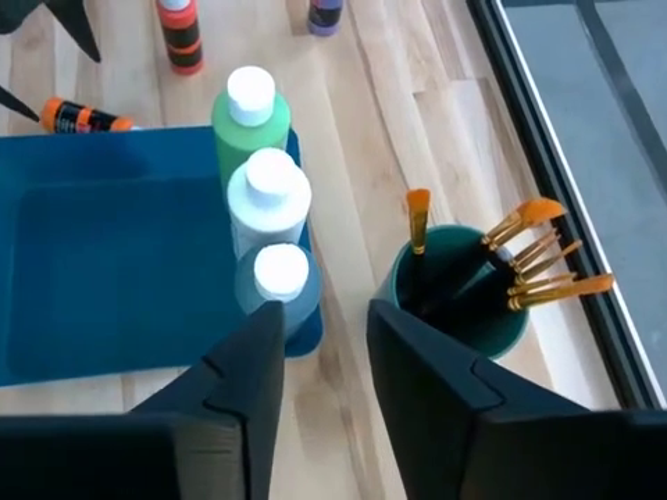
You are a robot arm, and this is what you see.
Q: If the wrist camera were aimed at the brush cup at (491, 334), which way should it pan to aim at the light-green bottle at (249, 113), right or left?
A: Left.
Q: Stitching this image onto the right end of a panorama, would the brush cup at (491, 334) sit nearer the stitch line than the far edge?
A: No.
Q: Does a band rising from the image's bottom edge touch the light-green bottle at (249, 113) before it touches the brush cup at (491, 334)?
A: No.
